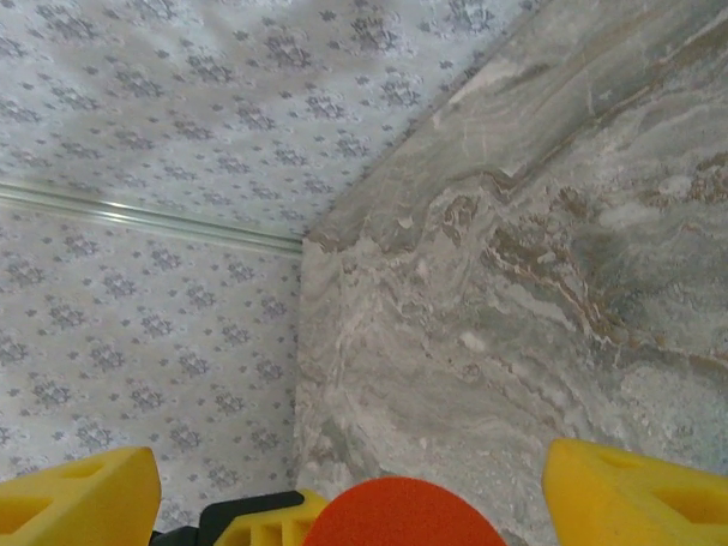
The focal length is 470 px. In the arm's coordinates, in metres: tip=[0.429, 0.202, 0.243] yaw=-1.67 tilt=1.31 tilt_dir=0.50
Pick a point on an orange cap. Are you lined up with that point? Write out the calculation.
Orange cap: pixel (390, 527)
Going straight down, the gripper lands: right of the image
Gap right in the image ≈ -0.009 m
Gap up in the image ≈ -0.011 m
Image right, in the arm's axes = (cos(yaw), sin(yaw)) = (cos(-1.67), sin(-1.67)) = (-0.099, -0.995)
Image up, in the arm's axes = (-sin(yaw), cos(yaw)) = (0.995, -0.099)
Move = gap right × image right + gap up × image up = -0.009 × (-0.099, -0.995) + (-0.011) × (0.995, -0.099) = (-0.010, 0.010) m
Target = tip + move = (0.429, 0.202) + (-0.010, 0.010) = (0.419, 0.212) m
Distance to move = √((-0.010)² + 0.010²) = 0.014 m
Lined up (within 0.02 m)? 0.014 < 0.02, so yes
